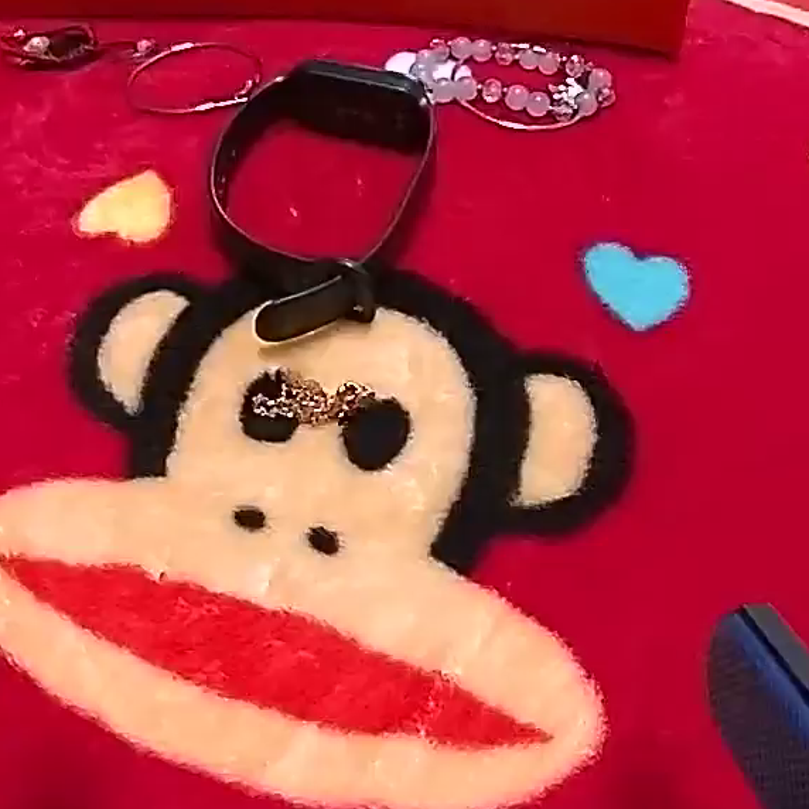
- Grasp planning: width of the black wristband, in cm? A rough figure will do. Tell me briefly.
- For the black wristband, the width is 6 cm.
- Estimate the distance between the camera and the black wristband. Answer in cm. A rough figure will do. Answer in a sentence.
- The black wristband appears at a camera distance of 26 cm.
